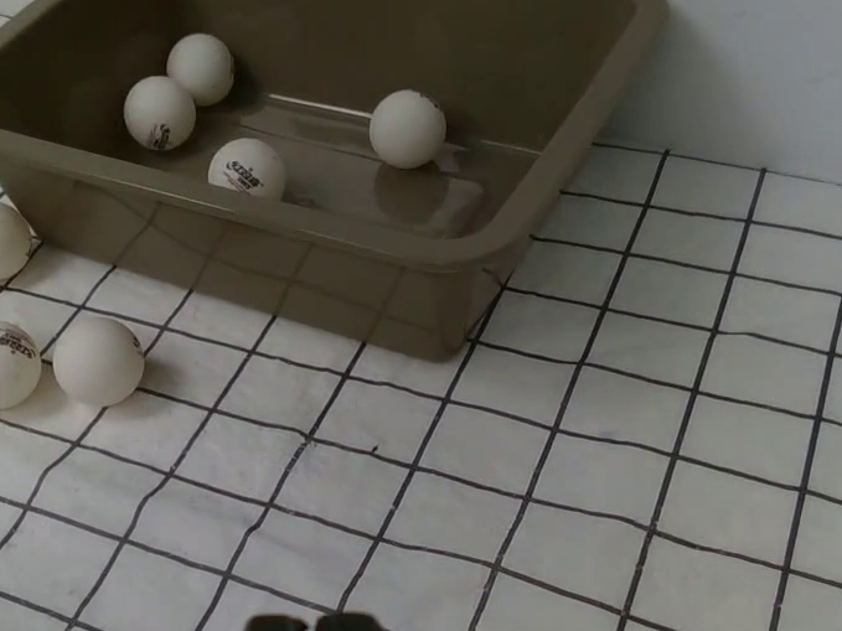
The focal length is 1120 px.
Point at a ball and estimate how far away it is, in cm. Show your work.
Location: (411, 119)
Edges: (407, 91), (407, 167)
Span in pixels = 167 - 91 = 76 px
Real span ≈ 4.0 cm
Distance from the camera = focal length · real span / span in pixels = 1120 · 4.0 / 76 = 58.9 cm
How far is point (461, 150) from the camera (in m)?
0.624
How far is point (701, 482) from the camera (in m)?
0.453
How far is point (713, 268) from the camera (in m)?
0.539
